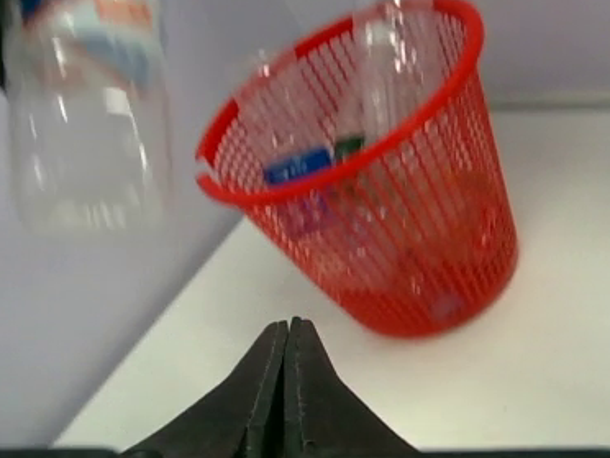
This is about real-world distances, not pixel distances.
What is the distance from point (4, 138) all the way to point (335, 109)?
0.36 metres

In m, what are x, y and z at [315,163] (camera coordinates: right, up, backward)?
(0.009, 0.056, -0.562)

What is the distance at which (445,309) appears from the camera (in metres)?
0.53

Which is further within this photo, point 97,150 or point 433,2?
point 433,2

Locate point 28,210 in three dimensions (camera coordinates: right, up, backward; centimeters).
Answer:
(-11.1, 0.7, -26.1)

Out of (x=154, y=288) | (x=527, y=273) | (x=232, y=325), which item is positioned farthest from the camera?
(x=154, y=288)

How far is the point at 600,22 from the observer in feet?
2.09

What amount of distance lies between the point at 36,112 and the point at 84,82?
0.02 metres

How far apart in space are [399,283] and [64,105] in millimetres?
314

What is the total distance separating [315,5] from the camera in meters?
0.89

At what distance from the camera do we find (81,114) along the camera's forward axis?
258mm

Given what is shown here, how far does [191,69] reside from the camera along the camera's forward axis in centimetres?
83.2

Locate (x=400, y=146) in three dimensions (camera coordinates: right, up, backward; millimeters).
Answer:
(62, 53, -421)

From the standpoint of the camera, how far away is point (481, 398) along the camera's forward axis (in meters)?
0.49

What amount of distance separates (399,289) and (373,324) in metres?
0.07

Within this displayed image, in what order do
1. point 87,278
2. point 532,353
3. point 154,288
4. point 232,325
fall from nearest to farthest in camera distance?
point 532,353 < point 232,325 < point 87,278 < point 154,288

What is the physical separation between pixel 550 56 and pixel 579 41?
4.0 cm

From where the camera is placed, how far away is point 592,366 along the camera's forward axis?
464 millimetres

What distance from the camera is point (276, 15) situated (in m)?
0.90

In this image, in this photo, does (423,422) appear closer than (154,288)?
Yes

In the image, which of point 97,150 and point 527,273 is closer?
point 97,150

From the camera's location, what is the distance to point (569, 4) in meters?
0.65

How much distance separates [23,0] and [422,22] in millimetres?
323
